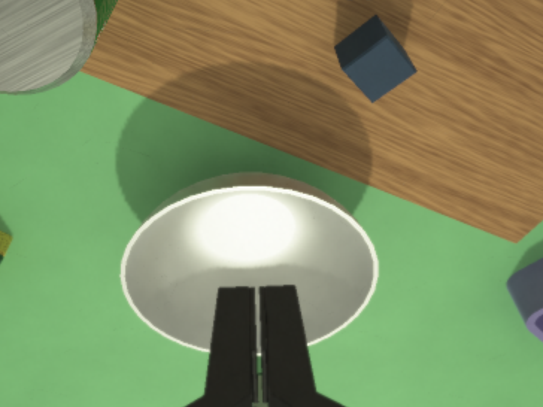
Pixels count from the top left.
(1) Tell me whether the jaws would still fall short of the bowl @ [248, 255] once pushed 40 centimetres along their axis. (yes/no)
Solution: no
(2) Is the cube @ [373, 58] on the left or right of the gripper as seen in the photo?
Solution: I'm going with right.
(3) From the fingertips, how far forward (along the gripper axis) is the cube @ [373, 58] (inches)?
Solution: 7.1 inches ahead.
